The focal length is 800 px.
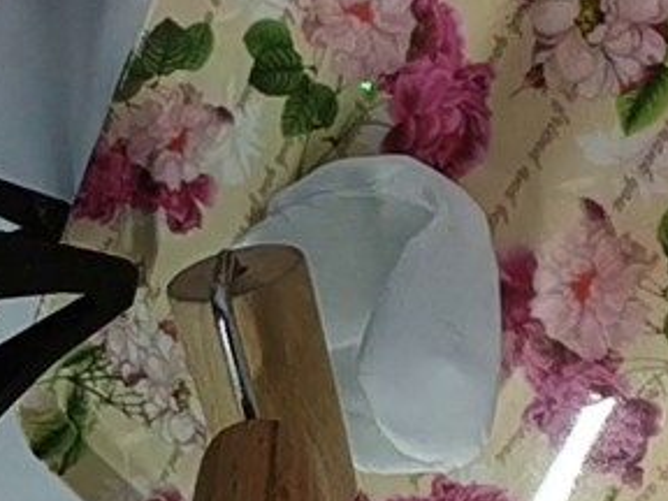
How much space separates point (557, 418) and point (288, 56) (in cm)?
12.4

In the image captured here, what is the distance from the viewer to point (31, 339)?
22.5cm

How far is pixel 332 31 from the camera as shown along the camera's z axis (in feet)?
0.700

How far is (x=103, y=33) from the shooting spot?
249 mm

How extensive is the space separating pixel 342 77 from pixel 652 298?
10.0 cm

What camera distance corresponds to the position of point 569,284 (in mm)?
197

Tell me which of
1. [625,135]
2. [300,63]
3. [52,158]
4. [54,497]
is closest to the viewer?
[625,135]

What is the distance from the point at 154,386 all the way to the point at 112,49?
114mm

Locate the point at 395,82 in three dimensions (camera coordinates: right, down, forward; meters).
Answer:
(0.016, -0.044, 0.208)

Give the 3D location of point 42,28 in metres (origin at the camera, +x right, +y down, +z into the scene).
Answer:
(-0.101, -0.079, 0.260)

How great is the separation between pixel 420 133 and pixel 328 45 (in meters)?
0.036

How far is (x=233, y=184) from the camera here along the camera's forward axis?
236 millimetres

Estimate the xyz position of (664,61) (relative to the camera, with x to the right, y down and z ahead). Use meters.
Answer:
(0.079, -0.045, 0.178)

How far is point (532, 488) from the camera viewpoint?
212 millimetres

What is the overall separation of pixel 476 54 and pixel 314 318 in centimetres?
8.1

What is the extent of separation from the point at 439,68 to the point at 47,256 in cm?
11.9

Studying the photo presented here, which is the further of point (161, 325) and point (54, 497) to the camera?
point (54, 497)

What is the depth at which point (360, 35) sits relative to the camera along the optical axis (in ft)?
0.690

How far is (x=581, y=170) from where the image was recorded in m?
0.191

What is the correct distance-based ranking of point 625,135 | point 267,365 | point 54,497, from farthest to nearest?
point 54,497
point 625,135
point 267,365

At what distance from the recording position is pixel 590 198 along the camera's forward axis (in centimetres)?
19.1

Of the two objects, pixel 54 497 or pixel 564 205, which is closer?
pixel 564 205

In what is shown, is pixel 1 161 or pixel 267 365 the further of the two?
pixel 1 161
